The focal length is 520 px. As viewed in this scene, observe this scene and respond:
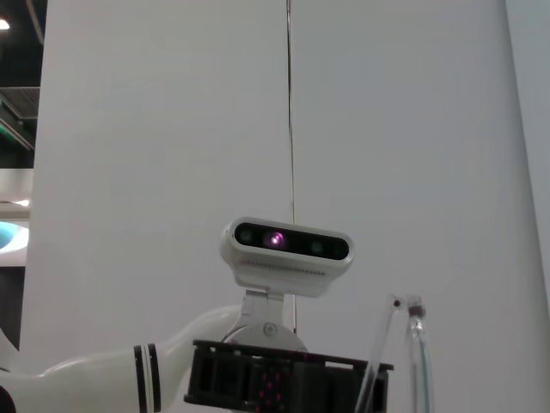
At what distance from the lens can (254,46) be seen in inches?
33.32

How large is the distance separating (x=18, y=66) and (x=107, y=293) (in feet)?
6.736

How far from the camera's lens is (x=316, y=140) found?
817 millimetres

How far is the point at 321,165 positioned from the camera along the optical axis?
2.657ft

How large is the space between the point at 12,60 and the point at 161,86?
1.962m

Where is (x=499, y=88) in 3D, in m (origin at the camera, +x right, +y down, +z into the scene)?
(0.354, -0.193, 0.849)

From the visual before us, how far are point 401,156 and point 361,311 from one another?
250mm

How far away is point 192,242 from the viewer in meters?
0.784

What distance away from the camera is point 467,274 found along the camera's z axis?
2.598 feet

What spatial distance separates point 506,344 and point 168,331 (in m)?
0.496

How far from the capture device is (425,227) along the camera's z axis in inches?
31.54

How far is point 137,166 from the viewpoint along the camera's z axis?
806 millimetres

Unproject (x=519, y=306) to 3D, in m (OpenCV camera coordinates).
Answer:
(0.357, 0.148, 0.787)

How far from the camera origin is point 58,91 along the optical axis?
82.9 centimetres

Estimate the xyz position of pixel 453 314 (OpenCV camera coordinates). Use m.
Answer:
(0.256, 0.159, 0.779)

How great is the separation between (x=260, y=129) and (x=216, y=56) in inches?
5.63

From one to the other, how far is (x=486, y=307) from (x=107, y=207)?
589 millimetres

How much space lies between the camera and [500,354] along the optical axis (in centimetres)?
77.1
